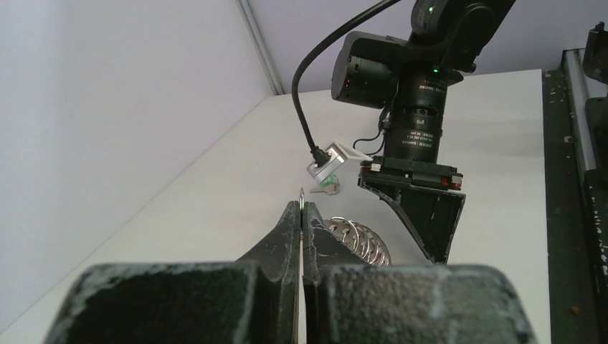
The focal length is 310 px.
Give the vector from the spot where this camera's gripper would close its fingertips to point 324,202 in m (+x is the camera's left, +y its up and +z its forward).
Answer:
(-0.030, -0.027, 0.338)

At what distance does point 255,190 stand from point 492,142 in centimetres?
40.4

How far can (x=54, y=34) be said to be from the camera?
51.9cm

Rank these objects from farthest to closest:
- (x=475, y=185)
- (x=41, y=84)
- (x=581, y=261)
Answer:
(x=41, y=84) → (x=475, y=185) → (x=581, y=261)

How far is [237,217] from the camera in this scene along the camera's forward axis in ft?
1.740

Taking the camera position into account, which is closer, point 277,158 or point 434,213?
point 434,213

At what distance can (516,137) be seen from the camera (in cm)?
46.5

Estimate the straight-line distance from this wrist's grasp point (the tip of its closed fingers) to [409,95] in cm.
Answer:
20.9

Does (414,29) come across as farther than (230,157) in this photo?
No

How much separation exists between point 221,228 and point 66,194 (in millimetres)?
296

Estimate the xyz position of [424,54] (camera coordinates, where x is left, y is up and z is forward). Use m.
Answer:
(-0.110, 0.111, 0.286)

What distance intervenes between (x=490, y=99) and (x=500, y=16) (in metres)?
0.349

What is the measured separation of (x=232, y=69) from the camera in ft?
2.771

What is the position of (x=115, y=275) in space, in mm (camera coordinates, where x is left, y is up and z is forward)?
(21, -11, 33)

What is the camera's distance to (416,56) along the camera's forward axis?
289mm

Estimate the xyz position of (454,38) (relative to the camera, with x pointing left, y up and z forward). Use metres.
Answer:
(-0.129, 0.119, 0.267)

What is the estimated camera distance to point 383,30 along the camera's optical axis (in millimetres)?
740

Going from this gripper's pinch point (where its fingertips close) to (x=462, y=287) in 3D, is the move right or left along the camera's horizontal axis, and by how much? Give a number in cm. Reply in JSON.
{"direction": "right", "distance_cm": 1.9}

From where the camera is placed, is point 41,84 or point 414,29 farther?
point 41,84

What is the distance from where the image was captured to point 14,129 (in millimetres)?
487

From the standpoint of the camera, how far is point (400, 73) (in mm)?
304

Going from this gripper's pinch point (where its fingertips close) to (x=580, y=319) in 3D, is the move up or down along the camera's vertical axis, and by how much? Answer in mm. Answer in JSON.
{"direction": "down", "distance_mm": 108}

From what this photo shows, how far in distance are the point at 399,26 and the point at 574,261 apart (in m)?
0.600

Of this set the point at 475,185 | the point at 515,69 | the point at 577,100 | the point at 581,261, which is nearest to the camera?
the point at 581,261

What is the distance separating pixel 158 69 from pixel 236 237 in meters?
0.434

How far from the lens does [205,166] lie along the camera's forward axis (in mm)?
728

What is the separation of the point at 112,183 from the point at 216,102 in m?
0.323
